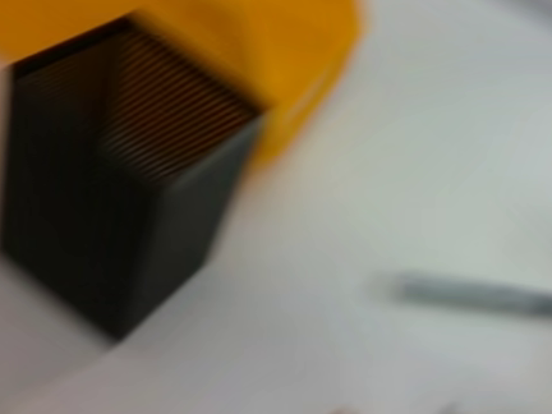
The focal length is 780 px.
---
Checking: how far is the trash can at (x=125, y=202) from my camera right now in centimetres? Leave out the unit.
27.8
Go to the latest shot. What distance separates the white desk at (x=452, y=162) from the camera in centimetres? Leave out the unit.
51.1
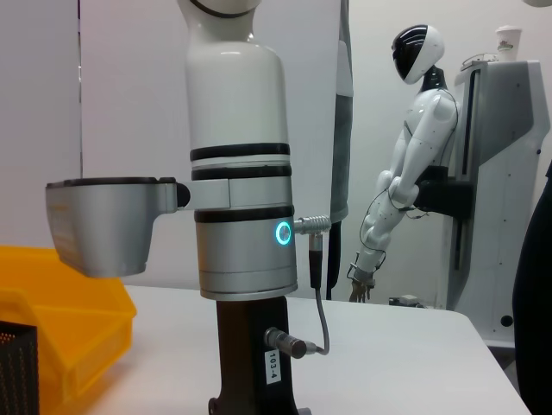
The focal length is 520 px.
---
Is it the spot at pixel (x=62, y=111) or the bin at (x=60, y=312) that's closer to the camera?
bin at (x=60, y=312)
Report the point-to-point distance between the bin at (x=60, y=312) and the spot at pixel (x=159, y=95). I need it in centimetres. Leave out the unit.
39.7
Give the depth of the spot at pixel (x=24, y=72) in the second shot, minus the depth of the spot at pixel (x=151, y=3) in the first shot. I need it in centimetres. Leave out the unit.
45.0
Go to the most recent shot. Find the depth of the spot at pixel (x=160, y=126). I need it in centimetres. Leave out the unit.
82.5
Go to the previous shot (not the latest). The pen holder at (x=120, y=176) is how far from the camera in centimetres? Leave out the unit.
27.1
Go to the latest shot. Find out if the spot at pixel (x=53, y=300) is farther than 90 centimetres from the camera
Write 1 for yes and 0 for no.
0
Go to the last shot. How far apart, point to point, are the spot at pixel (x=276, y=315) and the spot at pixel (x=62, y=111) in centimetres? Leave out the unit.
61.6
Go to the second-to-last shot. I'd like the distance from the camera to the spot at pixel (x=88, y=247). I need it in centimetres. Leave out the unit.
30.5
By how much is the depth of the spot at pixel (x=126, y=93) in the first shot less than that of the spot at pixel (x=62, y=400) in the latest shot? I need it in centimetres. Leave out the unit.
7.0
